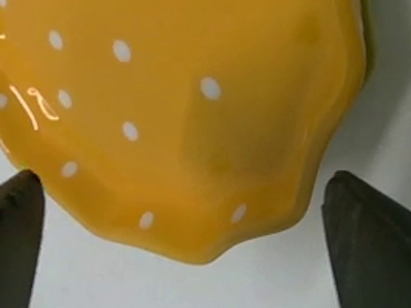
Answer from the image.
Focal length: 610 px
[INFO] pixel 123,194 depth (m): 0.242
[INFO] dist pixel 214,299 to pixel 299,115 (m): 0.135
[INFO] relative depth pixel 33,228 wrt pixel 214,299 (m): -0.143
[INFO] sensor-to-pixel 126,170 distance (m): 0.237
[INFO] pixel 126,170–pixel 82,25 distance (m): 0.059
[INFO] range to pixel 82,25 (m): 0.213
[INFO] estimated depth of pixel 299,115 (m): 0.175
